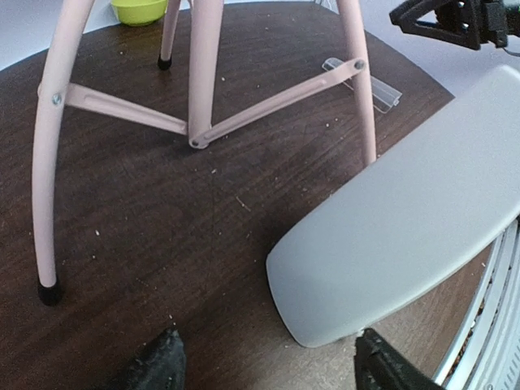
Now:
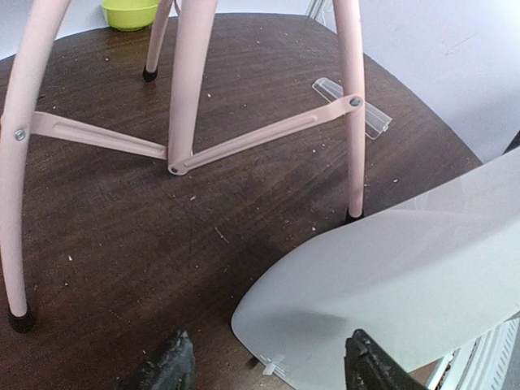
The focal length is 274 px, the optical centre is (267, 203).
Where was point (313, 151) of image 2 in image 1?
[326, 125]
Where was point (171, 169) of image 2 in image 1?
[191, 142]
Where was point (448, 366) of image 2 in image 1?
[470, 332]
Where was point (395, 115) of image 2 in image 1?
[405, 91]
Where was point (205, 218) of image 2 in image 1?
[226, 189]
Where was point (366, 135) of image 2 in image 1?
[377, 108]
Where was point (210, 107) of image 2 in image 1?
[224, 89]
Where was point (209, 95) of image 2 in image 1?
[223, 78]
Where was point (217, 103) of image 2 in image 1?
[231, 85]
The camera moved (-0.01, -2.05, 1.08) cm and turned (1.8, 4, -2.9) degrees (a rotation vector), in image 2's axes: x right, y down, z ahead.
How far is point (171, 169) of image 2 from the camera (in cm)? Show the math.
Same point in image 1: (191, 142)
Lens distortion: small
Without the rotation = (191, 142) rotated by (-1.8, -4, 2.9) degrees = (174, 145)
Disparity in y = 145 − 169 = -24 px
Pixels from centre = 145 − 203 = -58 px
Depth = (focal length × move down − pixels from centre × move ahead) / disparity = (274 × (-2.05) − (-58) × 1.08) / (-24) = (-561.7 − (-62.64)) / (-24) = -499.06 / (-24) = 20.8 cm
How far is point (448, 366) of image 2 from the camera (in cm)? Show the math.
Same point in image 1: (470, 332)
Lens distortion: too large to triangulate
Estimated depth ≈ 21.5 cm
